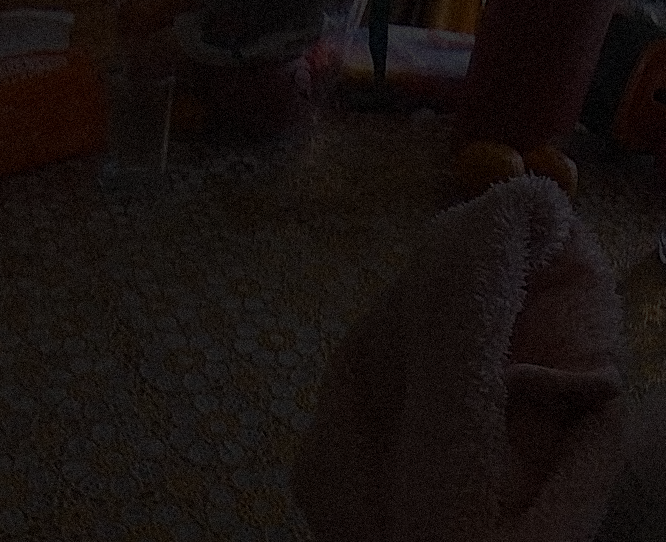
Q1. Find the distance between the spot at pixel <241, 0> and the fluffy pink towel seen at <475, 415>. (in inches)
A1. 17.3 inches

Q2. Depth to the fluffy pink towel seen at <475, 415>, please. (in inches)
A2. 4.4 inches

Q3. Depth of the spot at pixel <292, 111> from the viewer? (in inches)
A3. 21.3 inches

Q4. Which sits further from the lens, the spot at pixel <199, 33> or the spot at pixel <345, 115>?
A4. the spot at pixel <345, 115>

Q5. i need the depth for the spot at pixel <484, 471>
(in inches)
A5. 4.3 inches

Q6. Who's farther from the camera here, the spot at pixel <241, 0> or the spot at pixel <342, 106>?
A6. the spot at pixel <342, 106>

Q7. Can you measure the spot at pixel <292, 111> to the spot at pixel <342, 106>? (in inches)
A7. 3.9 inches

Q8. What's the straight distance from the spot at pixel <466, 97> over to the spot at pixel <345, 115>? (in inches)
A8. 4.4 inches

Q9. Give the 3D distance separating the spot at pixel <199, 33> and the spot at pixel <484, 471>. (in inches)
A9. 18.6 inches

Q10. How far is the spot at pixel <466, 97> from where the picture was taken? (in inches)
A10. 22.0 inches

